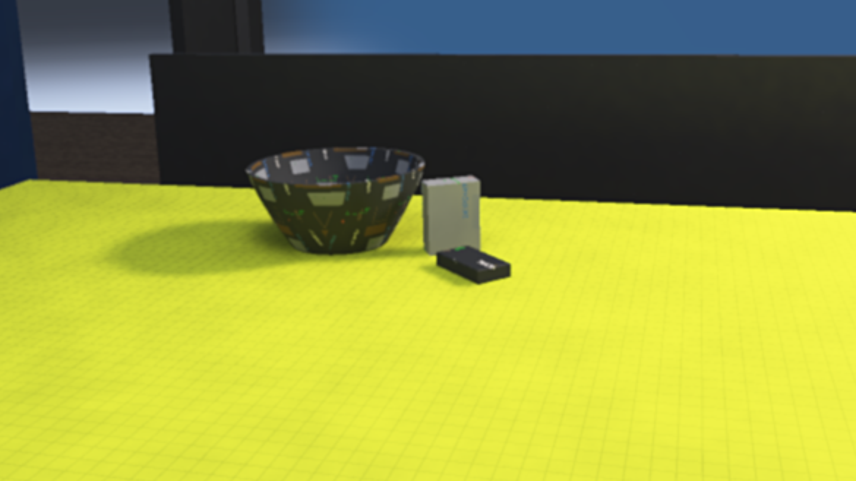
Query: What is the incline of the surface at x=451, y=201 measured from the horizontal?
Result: 90 degrees.
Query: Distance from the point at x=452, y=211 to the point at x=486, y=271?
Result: 3.6 in.
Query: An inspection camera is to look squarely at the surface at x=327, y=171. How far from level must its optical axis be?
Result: 24 degrees.
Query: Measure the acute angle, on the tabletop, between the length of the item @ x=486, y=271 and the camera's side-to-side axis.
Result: 58 degrees.
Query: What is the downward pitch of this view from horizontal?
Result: 17 degrees.
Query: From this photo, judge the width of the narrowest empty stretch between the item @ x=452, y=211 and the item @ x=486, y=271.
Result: 0.7 in.
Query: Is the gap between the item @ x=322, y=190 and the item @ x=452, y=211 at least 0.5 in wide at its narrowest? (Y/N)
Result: N.
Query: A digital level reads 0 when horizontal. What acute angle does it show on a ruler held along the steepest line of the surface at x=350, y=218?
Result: 63 degrees.
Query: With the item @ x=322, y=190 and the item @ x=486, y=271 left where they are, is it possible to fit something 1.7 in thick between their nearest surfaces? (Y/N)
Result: Y.
